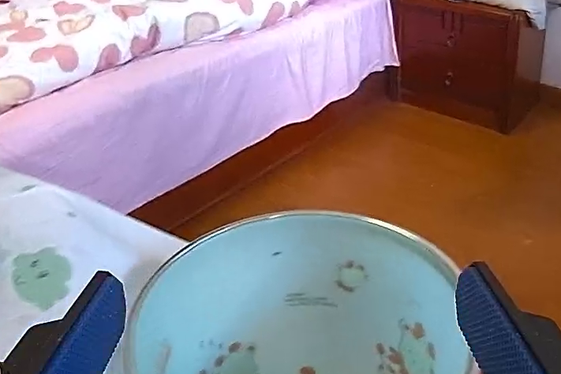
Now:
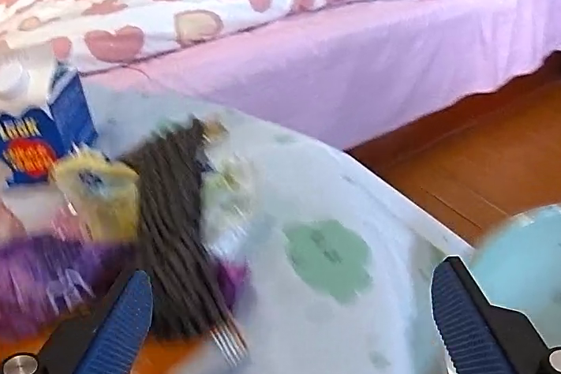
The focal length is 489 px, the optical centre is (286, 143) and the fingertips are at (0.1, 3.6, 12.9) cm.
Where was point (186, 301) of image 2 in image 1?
out of view
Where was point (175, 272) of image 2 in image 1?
out of view
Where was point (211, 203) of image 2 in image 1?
out of view
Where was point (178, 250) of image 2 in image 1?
out of view
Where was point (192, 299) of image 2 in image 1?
out of view
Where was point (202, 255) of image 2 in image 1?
out of view
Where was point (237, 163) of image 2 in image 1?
out of view
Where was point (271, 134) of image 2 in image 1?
[21, 185]
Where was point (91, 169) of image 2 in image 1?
out of view
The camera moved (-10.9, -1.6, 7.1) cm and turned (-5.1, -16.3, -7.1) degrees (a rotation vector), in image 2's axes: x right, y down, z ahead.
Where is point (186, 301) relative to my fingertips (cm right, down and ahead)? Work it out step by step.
Same point in image 1: out of view, so can't triangulate
Depth ~ 19.0 cm
Right of the camera ~ -4.1 cm
Down from the camera ~ 6.4 cm
Offset = (right, down, depth) - fingertips = (-4.1, 6.4, 19.0) - (0.1, 3.6, 12.9) = (-4.2, 2.8, 6.1) cm
Would closing now pinch that exact spot? no
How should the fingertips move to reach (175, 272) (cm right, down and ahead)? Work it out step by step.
Same point in image 1: out of view, so can't triangulate
Depth ~ 19.3 cm
Right of the camera ~ -4.6 cm
Down from the camera ~ 5.3 cm
Offset = (right, down, depth) - fingertips = (-4.6, 5.3, 19.3) - (0.1, 3.6, 12.9) = (-4.7, 1.7, 6.4) cm
Would closing now pinch that exact spot? no
